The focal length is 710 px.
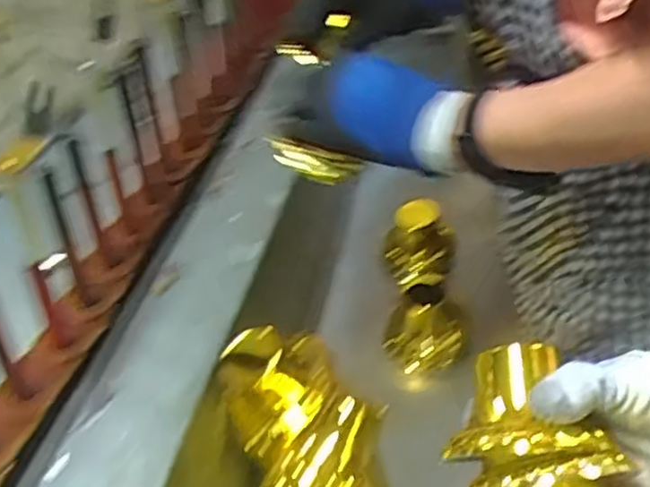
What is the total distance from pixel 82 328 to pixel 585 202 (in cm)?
44.6

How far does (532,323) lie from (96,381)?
16.91 inches

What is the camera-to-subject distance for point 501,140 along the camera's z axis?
507 millimetres

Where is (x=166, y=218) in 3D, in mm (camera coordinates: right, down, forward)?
(-160, -25, 726)

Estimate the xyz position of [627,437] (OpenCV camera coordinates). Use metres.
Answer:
(0.171, 0.110, 0.393)

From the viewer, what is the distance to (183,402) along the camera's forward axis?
55.1cm

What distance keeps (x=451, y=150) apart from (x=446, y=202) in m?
0.457

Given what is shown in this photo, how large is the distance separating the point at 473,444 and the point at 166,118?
547mm

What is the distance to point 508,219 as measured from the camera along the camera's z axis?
2.227 ft

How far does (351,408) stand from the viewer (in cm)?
51.6

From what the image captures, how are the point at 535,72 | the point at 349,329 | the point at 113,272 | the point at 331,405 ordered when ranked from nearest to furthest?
the point at 331,405
the point at 535,72
the point at 113,272
the point at 349,329

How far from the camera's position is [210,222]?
28.87 inches

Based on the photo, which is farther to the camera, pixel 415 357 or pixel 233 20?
pixel 233 20

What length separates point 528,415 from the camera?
1.211ft

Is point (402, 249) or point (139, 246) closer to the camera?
point (139, 246)

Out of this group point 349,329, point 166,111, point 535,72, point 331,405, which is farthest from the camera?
point 349,329

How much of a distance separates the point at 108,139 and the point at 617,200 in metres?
0.495

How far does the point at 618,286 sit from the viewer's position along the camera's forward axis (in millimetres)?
627

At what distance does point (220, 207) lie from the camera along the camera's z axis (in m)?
0.748

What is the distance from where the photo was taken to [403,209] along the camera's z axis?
908 millimetres

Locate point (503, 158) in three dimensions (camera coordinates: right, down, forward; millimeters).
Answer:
(134, -64, 525)

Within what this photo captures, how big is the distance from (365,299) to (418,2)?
36.6cm
